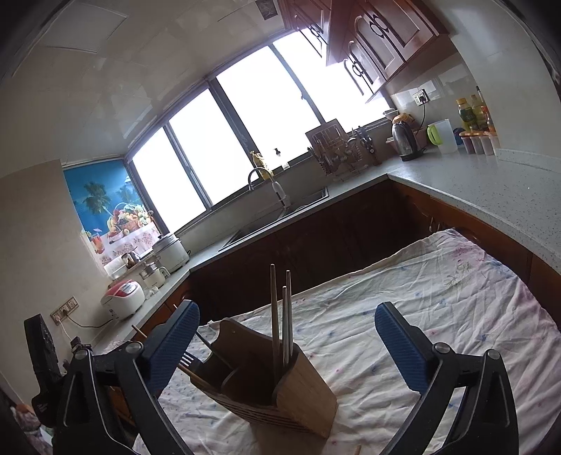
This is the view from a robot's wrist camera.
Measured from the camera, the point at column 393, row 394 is 201 millimeters away.
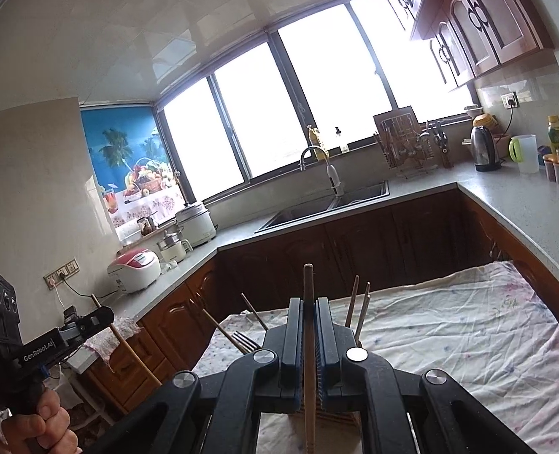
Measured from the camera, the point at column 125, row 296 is 1354 millimeters away.
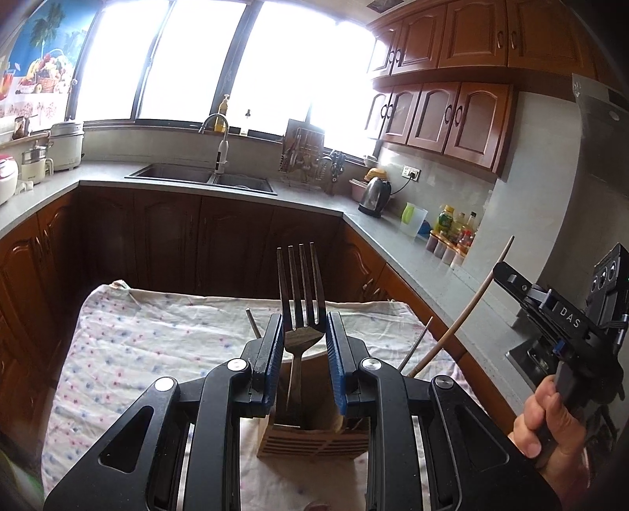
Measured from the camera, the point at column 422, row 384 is 70 millimeters away.
